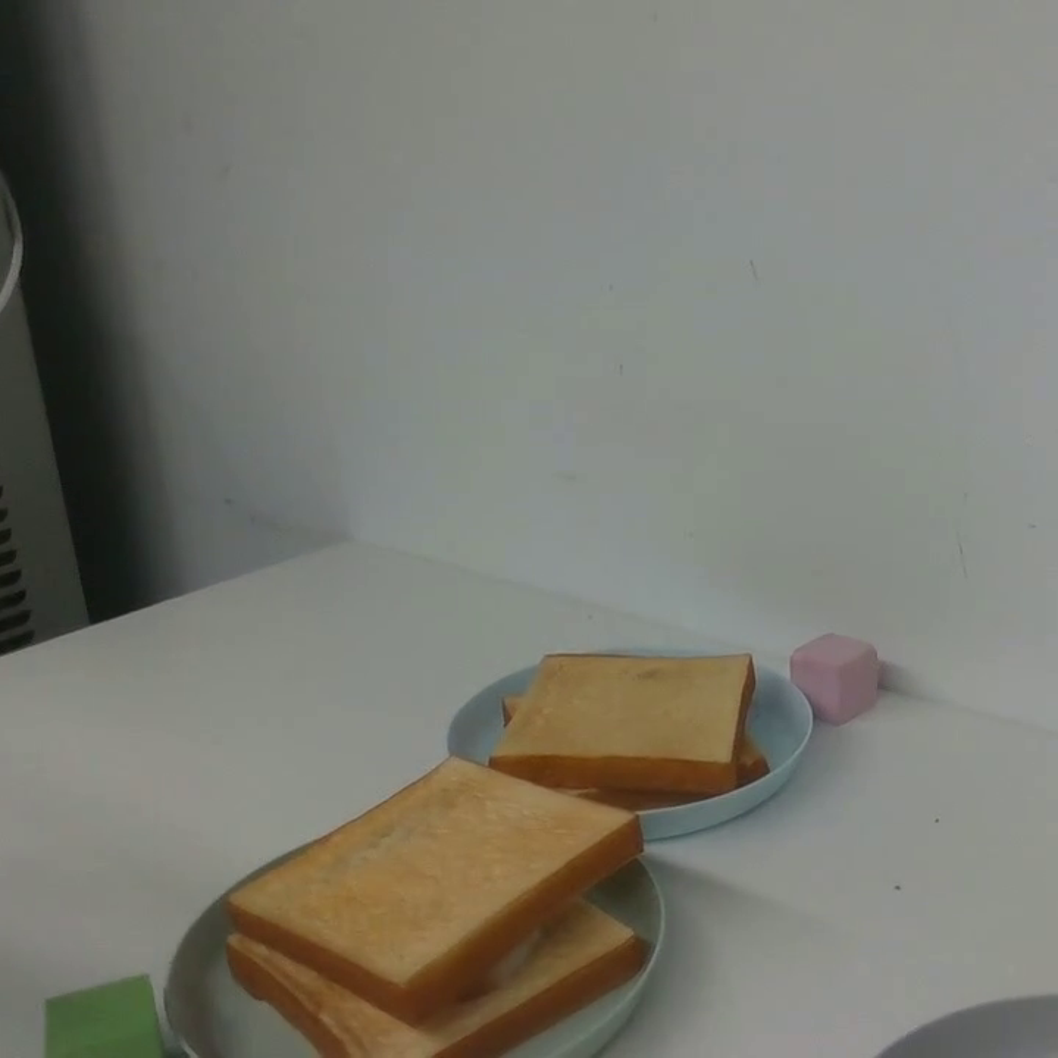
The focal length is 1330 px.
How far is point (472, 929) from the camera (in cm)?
47.3
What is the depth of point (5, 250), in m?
1.058
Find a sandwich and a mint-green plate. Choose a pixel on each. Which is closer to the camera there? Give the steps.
Sandwich: at (631, 722), depth ≈ 64.1 cm
Mint-green plate: at (227, 1011), depth ≈ 50.3 cm
Comparison: 50.3 < 64.1
Closer: mint-green plate
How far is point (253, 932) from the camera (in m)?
0.512
